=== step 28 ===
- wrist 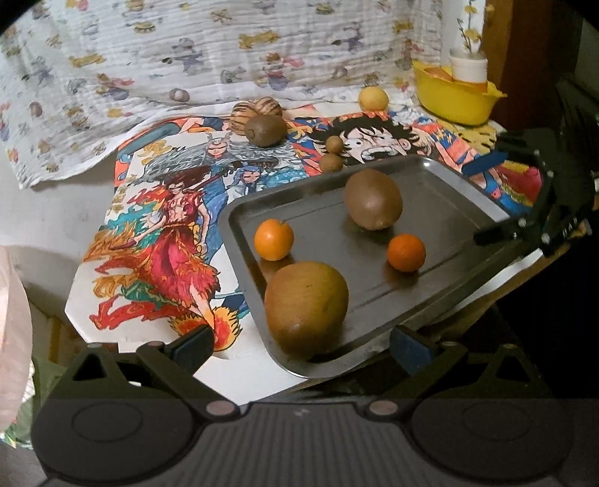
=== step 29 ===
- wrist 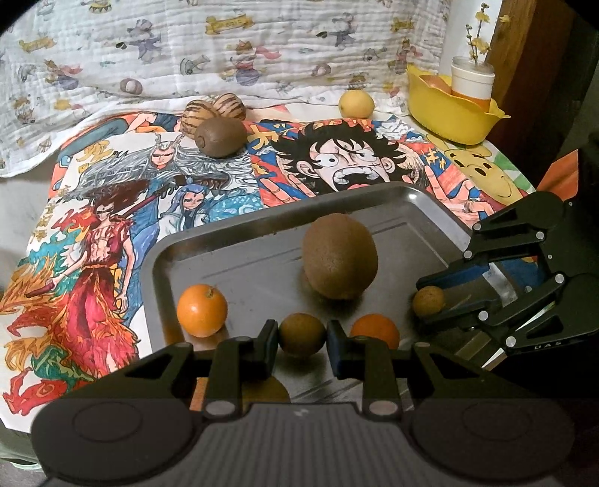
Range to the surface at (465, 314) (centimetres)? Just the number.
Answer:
16.3
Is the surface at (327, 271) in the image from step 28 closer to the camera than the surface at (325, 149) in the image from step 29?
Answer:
Yep
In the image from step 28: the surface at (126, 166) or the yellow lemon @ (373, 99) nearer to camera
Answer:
surface at (126, 166)
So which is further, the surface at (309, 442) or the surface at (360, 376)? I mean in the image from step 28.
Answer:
surface at (360, 376)
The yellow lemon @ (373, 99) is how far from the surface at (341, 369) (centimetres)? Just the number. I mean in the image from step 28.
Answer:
47.5
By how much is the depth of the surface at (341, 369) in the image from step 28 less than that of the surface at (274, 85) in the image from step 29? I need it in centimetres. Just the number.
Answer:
22.6
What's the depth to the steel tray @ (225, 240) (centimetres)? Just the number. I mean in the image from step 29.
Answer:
22.6
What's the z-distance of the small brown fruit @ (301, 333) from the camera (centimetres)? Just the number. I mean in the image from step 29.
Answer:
15.0
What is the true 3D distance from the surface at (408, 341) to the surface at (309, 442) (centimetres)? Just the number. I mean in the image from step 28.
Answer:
7.8
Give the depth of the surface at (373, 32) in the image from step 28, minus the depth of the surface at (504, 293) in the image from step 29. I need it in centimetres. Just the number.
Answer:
18.1
